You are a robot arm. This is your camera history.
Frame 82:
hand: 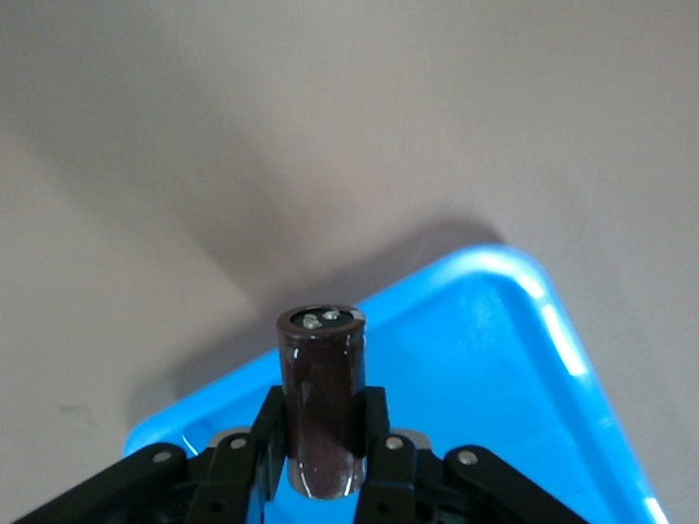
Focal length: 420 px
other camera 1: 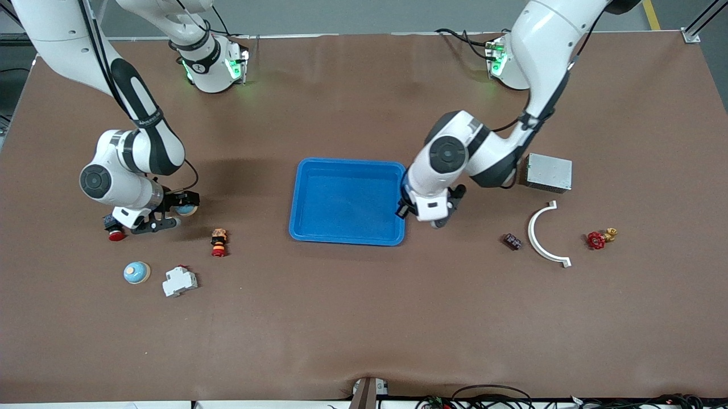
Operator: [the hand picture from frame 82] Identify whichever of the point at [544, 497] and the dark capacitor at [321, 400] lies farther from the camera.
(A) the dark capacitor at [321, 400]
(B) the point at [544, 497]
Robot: (A) the dark capacitor at [321, 400]
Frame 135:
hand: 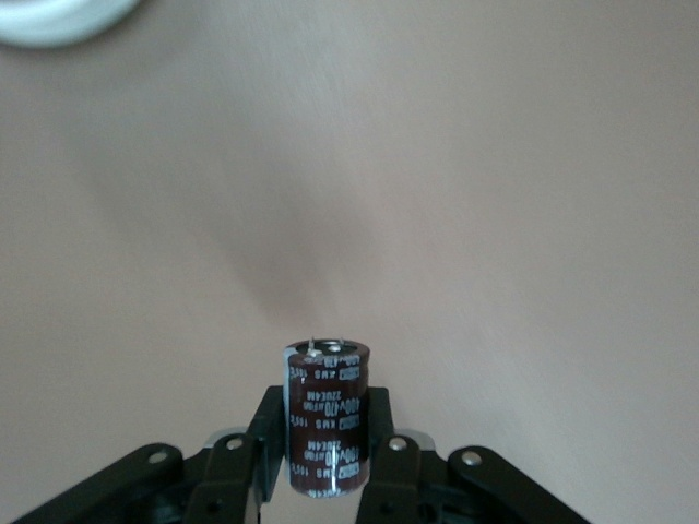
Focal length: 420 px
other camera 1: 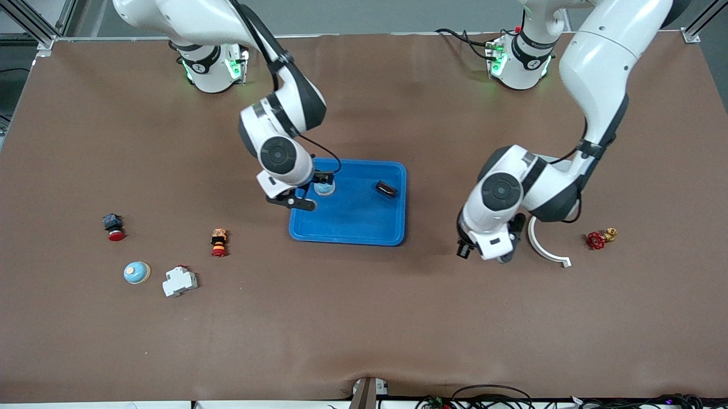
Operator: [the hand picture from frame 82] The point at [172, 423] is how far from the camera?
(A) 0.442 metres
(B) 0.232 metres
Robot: (B) 0.232 metres
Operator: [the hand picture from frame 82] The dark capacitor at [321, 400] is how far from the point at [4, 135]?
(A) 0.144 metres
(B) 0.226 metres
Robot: (B) 0.226 metres
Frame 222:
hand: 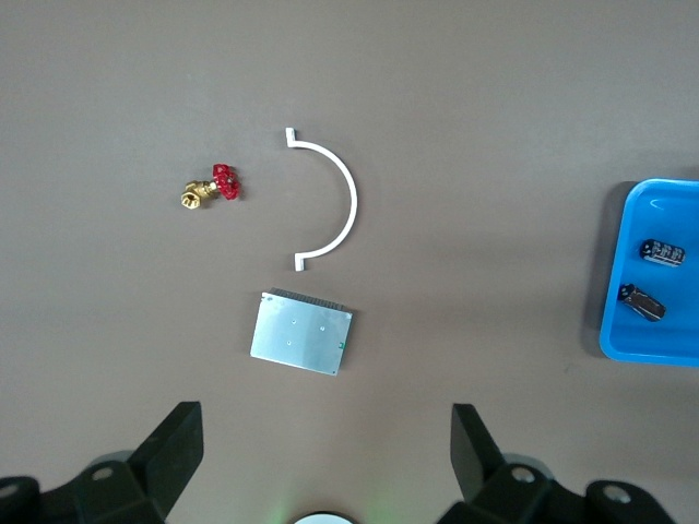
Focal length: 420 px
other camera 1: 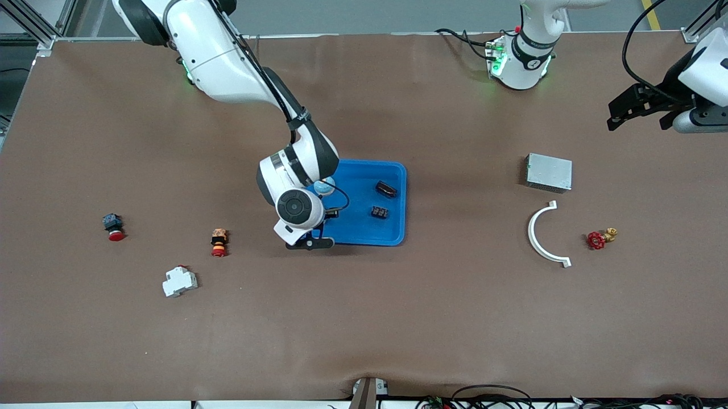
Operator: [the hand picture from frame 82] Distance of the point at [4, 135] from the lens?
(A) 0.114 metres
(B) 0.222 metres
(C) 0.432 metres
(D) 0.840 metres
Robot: (B) 0.222 metres
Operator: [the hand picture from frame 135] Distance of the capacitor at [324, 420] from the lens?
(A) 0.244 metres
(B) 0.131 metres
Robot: (B) 0.131 metres
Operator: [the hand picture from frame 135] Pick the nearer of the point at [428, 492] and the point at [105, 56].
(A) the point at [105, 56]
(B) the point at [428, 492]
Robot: (B) the point at [428, 492]
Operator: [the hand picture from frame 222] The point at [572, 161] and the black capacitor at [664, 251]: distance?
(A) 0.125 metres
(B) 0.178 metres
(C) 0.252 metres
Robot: (B) 0.178 metres
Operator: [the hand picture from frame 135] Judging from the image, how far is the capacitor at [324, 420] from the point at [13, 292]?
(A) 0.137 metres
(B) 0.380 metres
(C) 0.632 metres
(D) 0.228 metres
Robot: (D) 0.228 metres
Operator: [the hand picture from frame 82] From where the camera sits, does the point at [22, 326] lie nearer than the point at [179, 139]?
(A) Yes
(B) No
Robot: (B) No
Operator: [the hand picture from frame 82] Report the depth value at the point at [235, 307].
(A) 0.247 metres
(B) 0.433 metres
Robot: (A) 0.247 metres
